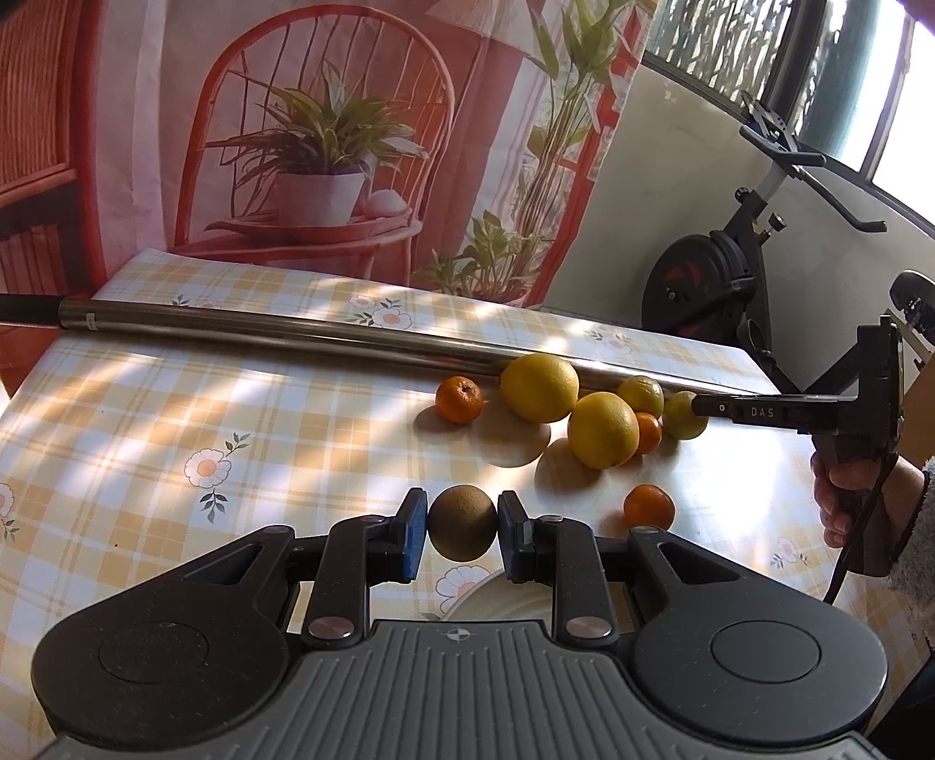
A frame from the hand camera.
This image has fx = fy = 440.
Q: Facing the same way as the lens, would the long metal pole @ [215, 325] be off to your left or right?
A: Left.
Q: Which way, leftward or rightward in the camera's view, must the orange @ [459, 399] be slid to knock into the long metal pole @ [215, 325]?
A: Leftward.
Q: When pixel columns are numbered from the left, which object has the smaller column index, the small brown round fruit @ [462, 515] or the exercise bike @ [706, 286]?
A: The small brown round fruit.
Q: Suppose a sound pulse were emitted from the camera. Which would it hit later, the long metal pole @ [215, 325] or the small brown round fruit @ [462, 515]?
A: The long metal pole.
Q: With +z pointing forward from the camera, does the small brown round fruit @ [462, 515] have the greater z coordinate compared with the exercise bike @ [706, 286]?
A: No.
